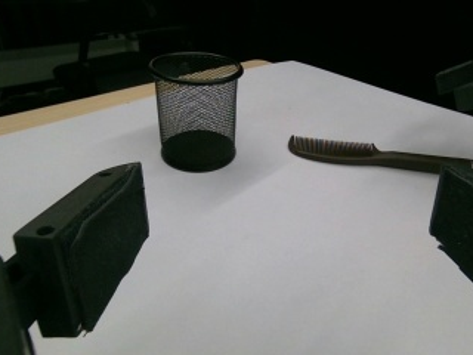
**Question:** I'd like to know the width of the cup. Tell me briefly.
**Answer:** Looks like 7.4 cm.

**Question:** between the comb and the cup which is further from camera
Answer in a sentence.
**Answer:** The comb lies farther out.

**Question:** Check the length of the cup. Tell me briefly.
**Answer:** 12.7 cm end to end.

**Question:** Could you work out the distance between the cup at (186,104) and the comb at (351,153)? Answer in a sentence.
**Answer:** The distance is about 19.8 cm.

